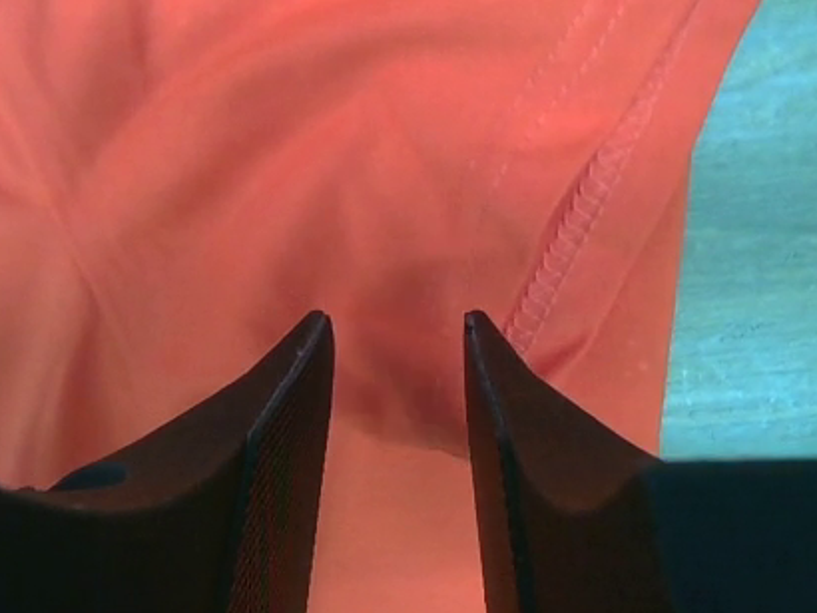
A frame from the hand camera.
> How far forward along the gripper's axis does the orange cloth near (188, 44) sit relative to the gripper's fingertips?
6.0 centimeters
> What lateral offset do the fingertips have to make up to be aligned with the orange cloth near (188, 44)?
Left 4.6 centimeters
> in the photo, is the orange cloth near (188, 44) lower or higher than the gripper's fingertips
Higher
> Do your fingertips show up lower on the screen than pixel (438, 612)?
No
